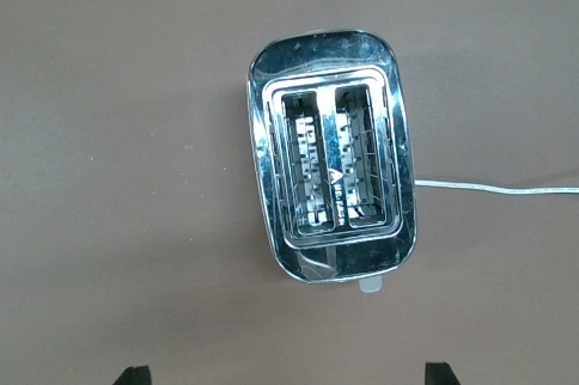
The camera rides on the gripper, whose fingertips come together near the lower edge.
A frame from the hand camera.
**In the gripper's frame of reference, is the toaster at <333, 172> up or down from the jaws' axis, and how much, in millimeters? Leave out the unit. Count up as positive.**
56

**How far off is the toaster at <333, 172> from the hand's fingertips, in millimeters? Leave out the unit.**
307

